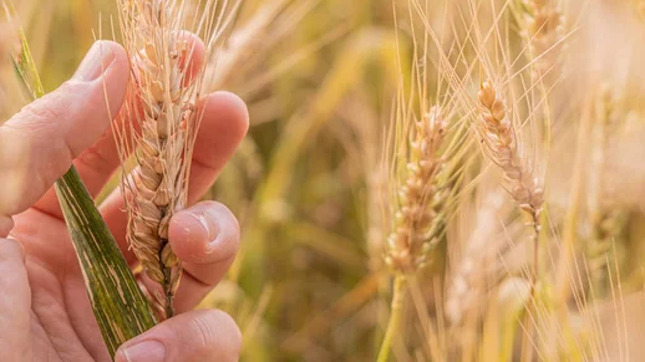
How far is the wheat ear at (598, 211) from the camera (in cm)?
65.5
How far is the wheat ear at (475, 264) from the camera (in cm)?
68.5
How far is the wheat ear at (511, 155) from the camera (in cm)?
55.7
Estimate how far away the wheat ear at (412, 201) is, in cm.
59.7
